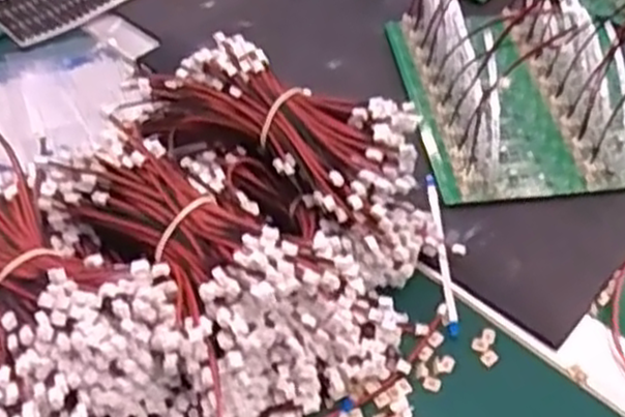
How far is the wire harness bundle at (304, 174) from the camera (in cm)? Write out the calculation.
Opposite edges: (152, 77), (431, 253)
Actual size ≈ 19.8 cm
Size in pixels = √((431 − 152)² + (253 − 77)²) = 330 px
Focal length ≈ 780 px
Depth = focal length × actual size ÷ size in pixels = 780 × 19.8 ÷ 330 = 46.8 cm
